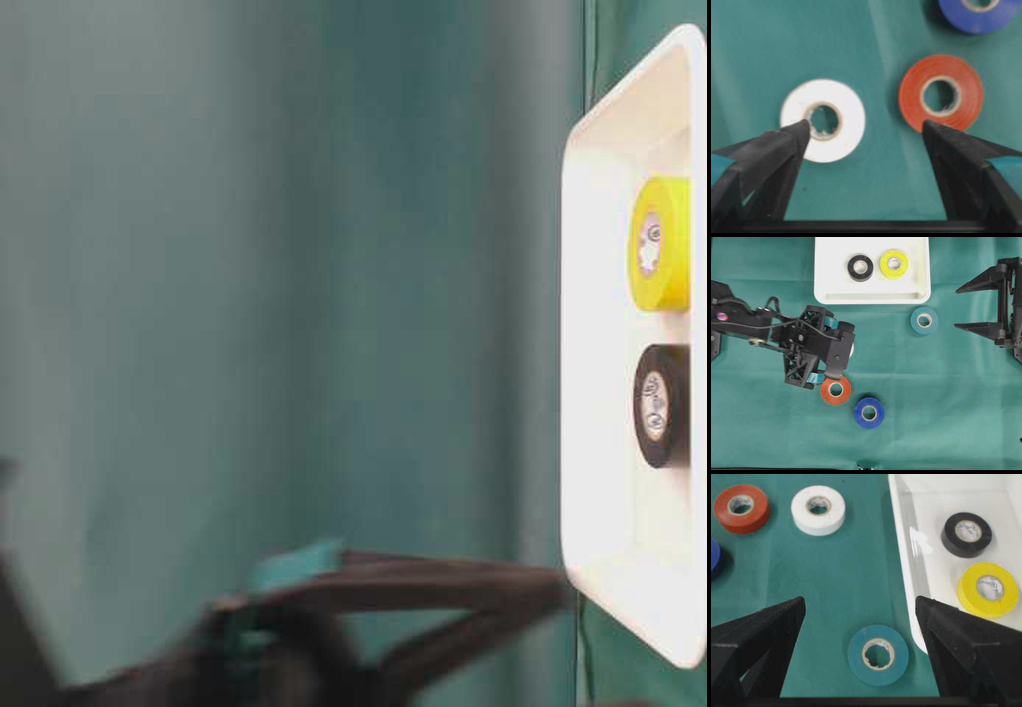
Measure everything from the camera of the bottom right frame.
Query: Depth check: is the spot at (866,680) in front of the spot at (945,620) from the camera's point of view? Yes or no?
Result: No
Query: Depth estimate for the spot at (823,521), please. Roughly is fine.
Result: Roughly 0.43 metres
Query: The spot at (891,546) or the teal tape located at (856,661): which one is farther away from the camera?
Result: The spot at (891,546)
Query: Distance of the spot at (876,577) from the lens? Roughly is fine.
Result: Roughly 0.42 metres
Query: Identify whichever of the spot at (721,685) and the spot at (802,605) lies farther from the camera.
Result: The spot at (802,605)
